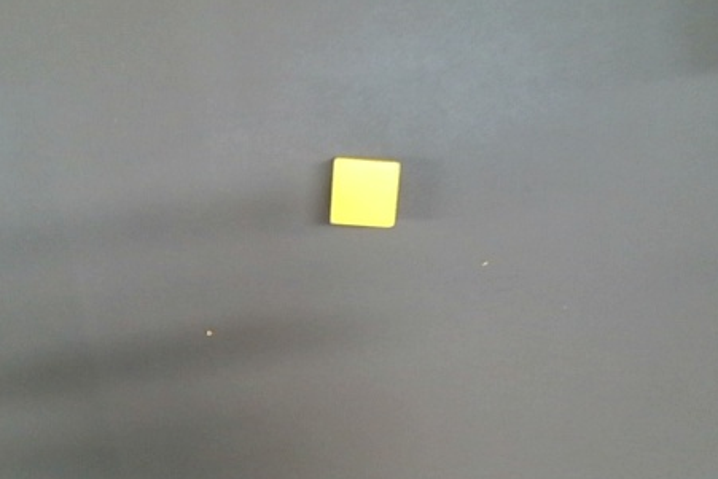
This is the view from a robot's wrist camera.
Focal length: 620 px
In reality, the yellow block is 50 mm wide.
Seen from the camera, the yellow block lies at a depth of 465 mm.
